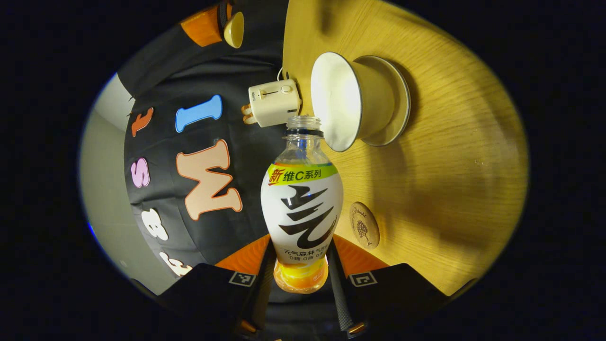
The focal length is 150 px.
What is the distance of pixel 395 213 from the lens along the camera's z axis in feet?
0.48

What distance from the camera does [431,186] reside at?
91 mm

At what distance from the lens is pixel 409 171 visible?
0.379 feet

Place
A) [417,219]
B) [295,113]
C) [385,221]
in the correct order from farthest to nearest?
[295,113] → [385,221] → [417,219]

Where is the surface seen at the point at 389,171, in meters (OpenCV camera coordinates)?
(0.094, -0.002, 0.144)

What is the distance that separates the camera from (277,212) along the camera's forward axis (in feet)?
0.28

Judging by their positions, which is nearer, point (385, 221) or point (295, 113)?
point (385, 221)

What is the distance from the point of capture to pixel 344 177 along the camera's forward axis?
28.0 centimetres

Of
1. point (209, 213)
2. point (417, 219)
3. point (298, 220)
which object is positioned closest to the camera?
point (298, 220)

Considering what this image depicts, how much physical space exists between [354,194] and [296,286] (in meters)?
0.19

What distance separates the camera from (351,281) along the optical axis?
0.183ft

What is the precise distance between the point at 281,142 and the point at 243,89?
382 millimetres

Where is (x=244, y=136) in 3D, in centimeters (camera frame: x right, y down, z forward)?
(-27.3, -19.6, 65.8)

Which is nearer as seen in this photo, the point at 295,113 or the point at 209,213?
the point at 295,113

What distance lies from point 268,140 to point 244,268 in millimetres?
661

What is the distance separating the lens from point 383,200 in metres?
0.17

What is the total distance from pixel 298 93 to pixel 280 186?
1.526 ft

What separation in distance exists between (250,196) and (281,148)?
29.1 cm

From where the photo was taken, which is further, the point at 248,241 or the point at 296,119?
the point at 248,241

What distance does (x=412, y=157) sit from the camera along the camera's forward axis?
0.351 feet

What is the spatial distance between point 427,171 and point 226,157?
28.48 inches

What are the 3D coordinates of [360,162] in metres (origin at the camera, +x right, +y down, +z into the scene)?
(0.083, -0.017, 0.207)

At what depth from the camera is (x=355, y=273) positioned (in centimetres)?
6.3
